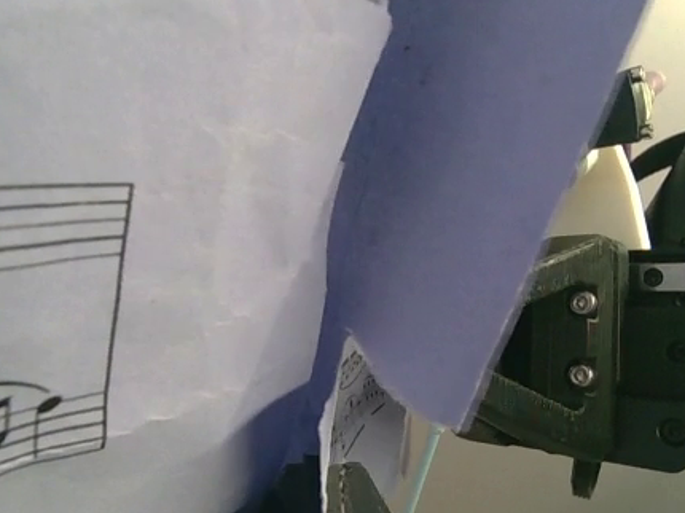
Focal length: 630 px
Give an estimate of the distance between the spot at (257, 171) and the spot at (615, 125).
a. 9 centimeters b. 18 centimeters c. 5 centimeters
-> b
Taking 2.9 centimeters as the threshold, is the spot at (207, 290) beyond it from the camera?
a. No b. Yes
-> b
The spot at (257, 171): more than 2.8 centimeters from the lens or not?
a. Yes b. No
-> a
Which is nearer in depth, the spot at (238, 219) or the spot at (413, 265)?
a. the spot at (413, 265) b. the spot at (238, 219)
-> b
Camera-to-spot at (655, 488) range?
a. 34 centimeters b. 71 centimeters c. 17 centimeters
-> b
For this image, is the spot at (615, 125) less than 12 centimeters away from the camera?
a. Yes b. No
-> b
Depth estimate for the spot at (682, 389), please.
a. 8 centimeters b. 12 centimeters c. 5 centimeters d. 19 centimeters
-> d
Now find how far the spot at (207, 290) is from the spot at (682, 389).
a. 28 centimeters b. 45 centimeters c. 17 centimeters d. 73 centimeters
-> c
